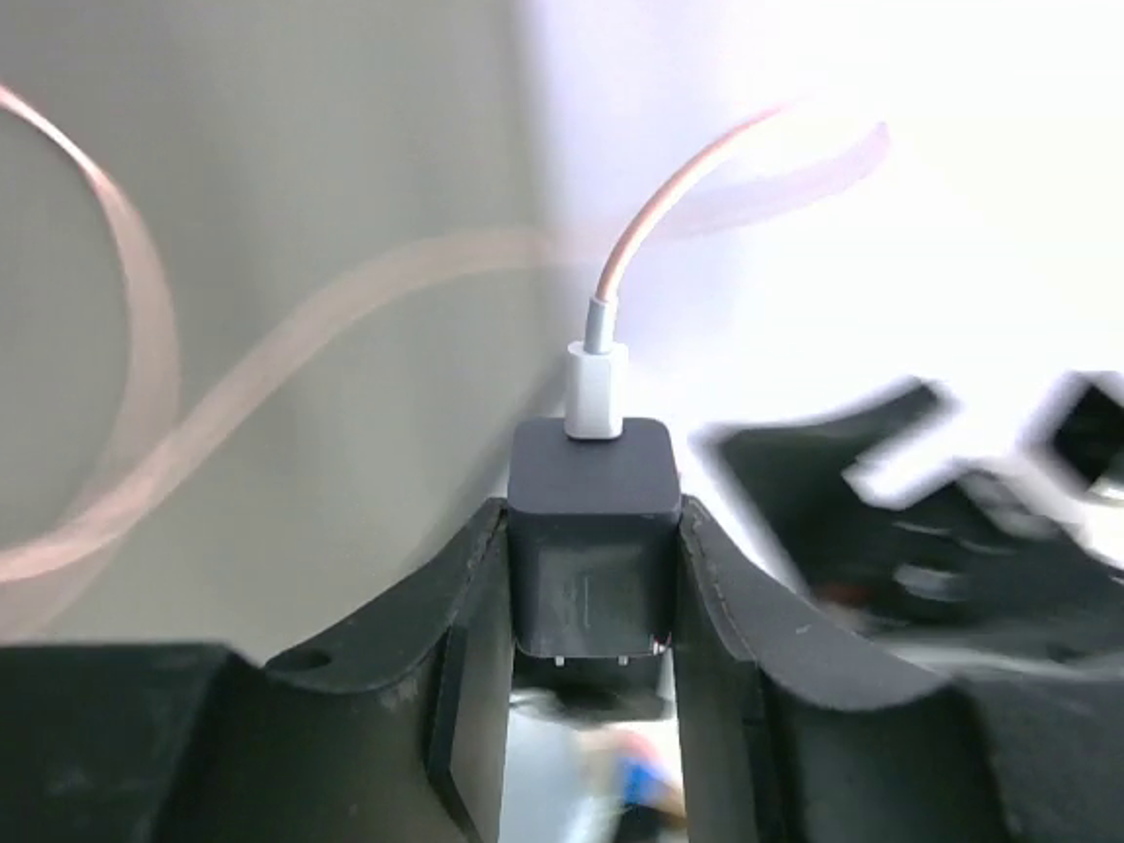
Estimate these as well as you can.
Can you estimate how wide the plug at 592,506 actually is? 2.7 cm
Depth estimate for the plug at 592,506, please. 12.2 cm
